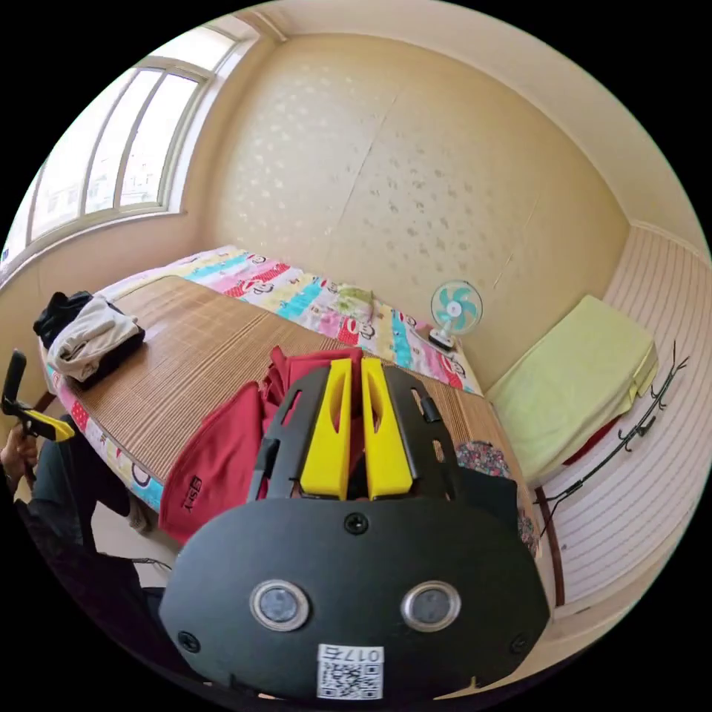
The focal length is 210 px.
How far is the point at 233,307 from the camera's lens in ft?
2.930

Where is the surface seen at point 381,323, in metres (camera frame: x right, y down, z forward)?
(0.182, -0.262, 1.388)

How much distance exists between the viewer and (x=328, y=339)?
1.007 m

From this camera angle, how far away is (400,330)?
4.654 ft

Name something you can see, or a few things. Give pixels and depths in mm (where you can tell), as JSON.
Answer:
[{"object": "black garment", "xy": [489, 495], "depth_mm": 405}, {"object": "red long sleeve", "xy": [219, 460]}, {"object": "small fan", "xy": [454, 311], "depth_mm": 1340}]

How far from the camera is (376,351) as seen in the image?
42.64 inches

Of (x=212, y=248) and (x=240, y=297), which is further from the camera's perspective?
(x=212, y=248)

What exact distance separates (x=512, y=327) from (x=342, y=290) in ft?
5.153

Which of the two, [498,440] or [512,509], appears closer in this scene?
[512,509]

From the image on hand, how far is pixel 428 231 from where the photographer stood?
133.5cm

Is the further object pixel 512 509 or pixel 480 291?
pixel 480 291

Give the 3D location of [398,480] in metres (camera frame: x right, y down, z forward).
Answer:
(0.014, 0.039, 0.061)

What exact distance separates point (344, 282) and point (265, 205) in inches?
37.61

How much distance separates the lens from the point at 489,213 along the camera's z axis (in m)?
1.163

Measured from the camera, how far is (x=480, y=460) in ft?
2.149

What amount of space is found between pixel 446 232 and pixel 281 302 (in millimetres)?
1306

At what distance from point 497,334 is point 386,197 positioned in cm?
149.2

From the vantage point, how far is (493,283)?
4.713 ft
